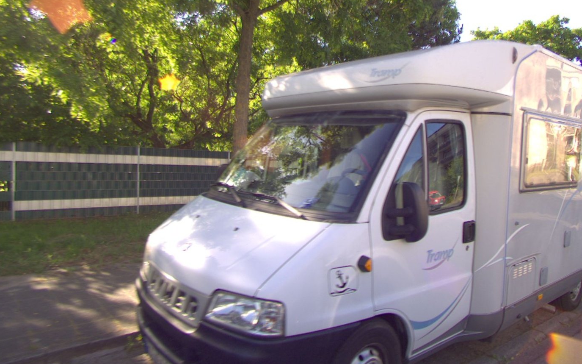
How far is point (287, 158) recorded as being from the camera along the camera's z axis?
306cm

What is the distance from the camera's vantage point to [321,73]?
10.9ft

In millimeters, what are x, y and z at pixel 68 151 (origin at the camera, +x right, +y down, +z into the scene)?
(-4947, -650, 9713)

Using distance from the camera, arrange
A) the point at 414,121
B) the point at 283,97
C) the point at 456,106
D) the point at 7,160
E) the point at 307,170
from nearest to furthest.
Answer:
the point at 414,121 < the point at 456,106 < the point at 283,97 < the point at 307,170 < the point at 7,160

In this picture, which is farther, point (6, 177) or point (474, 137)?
point (6, 177)

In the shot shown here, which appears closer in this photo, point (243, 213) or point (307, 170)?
point (243, 213)

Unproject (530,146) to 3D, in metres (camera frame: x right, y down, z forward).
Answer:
(1.90, -0.27, 3.23)

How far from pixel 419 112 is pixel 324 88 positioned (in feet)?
2.66

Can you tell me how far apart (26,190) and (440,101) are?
30.3 feet

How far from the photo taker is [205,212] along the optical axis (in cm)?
309

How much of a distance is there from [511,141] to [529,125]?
31cm

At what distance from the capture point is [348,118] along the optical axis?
9.96 ft

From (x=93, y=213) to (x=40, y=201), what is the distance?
1124 mm

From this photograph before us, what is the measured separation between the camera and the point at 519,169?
10.5ft

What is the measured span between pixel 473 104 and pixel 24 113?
9071 mm

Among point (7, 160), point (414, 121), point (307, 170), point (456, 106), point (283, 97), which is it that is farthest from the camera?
point (7, 160)

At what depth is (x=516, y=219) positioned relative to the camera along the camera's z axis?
3.23m

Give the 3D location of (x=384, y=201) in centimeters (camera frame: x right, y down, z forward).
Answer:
(57, 11, 252)

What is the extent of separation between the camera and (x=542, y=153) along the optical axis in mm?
3403

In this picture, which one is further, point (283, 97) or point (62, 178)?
point (62, 178)

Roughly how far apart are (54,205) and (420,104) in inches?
362

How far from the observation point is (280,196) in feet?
9.32

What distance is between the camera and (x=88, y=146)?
9.92m
